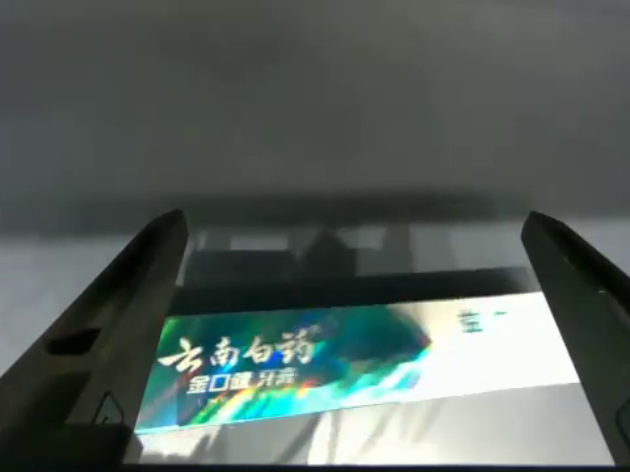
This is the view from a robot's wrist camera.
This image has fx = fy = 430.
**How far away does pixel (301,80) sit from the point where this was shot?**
9.5 inches

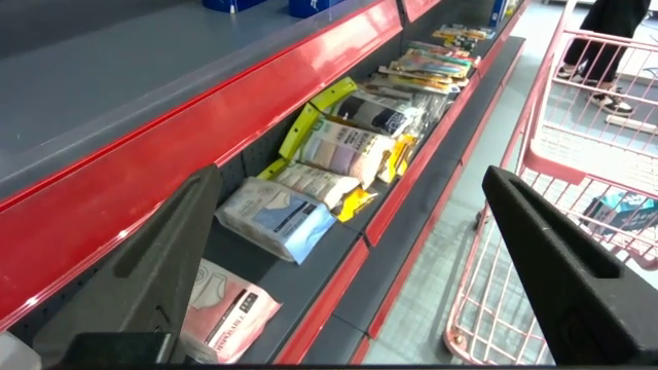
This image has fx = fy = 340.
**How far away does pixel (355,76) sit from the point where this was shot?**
40.2 inches

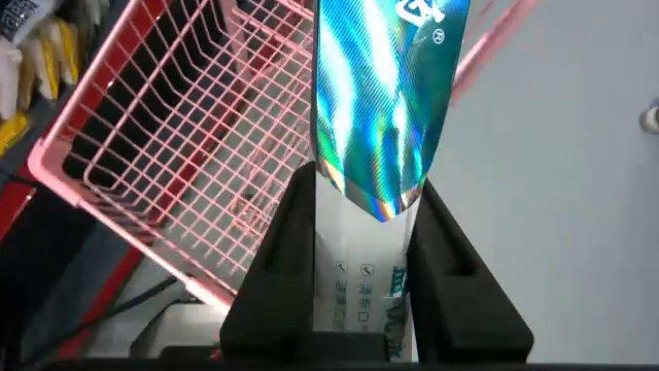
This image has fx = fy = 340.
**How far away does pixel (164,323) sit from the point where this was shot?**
32.6 inches

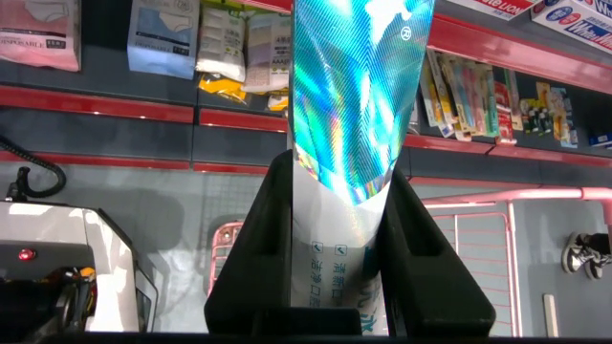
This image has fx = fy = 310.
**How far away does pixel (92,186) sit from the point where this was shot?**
39.5 inches

